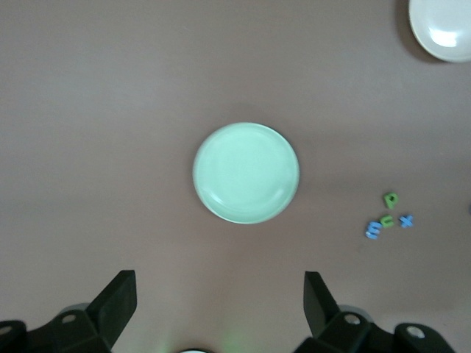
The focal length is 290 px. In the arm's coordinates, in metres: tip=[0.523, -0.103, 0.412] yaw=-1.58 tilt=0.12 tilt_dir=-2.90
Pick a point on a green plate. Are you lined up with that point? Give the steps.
Green plate: pixel (246, 168)
Spot straight below the gripper: (226, 168)
Offset right in the picture ≈ 0.039 m
Offset up in the picture ≈ -0.001 m
Picture right, in the arm's axes = (cos(yaw), sin(yaw)) = (cos(-1.58), sin(-1.58)) = (-0.009, -1.000)
Picture up, in the arm's axes = (-sin(yaw), cos(yaw)) = (1.000, -0.009)
Move = offset right · picture right + offset up · picture up = 0.039 · (-0.009, -1.000) + (-0.001) · (1.000, -0.009) = (-0.001, -0.039) m
Goal = tip + move = (0.523, -0.103) + (-0.001, -0.039) = (0.522, -0.142) m
Distance to move = √((-0.001)² + (-0.039)²) = 0.039 m
Lined up (within 0.02 m)? 0.039 ≥ 0.02, so no
